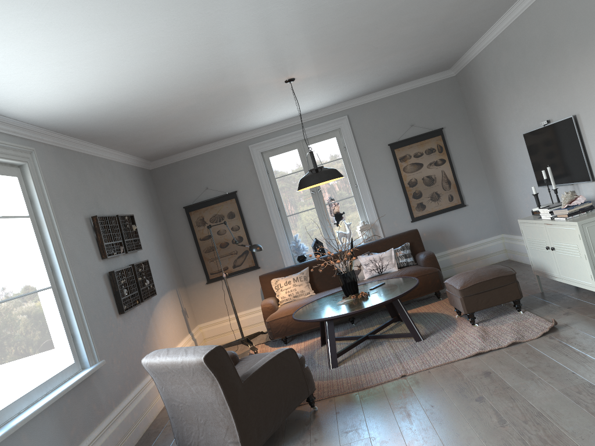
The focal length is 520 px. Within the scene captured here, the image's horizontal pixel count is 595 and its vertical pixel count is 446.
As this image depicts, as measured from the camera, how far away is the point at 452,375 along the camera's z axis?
373 cm

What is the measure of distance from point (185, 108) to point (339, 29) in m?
1.74

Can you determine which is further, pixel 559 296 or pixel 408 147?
pixel 408 147

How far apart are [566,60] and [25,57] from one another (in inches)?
163

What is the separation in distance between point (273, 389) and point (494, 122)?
4.46 m

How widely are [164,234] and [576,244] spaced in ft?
16.3

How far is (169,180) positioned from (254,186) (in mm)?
1210

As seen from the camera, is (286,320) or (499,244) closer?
(286,320)

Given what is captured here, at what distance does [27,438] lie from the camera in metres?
3.06

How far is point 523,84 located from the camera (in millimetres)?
5279

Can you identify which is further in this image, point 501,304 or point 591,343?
point 501,304

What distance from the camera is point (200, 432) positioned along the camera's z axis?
351 centimetres

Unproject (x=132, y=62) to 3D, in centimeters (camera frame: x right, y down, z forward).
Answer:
(-111, -105, 345)

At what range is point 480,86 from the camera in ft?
21.0

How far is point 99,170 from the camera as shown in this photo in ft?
17.7

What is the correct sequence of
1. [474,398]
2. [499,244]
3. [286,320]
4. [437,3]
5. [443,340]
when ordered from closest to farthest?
[474,398]
[437,3]
[443,340]
[286,320]
[499,244]

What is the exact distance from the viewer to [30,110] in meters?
3.76

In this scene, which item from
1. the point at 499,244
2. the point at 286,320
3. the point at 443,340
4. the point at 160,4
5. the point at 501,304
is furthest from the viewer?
the point at 499,244

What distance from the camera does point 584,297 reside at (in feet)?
15.0

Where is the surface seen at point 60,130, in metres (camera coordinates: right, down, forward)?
(-2.06, -0.77, 4.49)

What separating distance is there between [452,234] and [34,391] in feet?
18.1

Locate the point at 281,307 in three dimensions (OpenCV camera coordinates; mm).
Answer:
(-191, 1051, 6162)

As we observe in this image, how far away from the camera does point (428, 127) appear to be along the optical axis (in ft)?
23.5
